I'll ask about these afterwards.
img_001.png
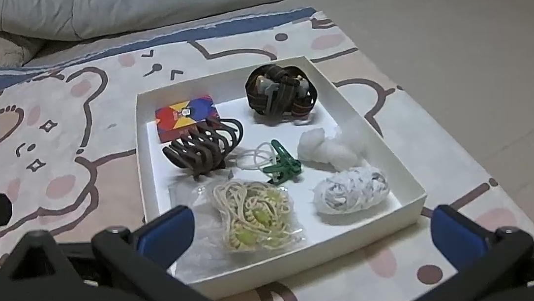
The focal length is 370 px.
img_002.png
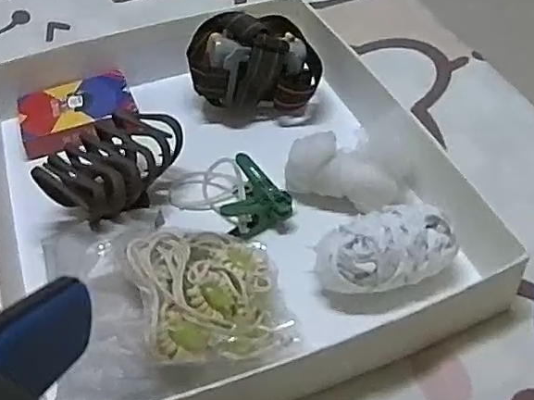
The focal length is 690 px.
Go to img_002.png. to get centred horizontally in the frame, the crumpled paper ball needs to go left.
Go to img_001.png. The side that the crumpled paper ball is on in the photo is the right.
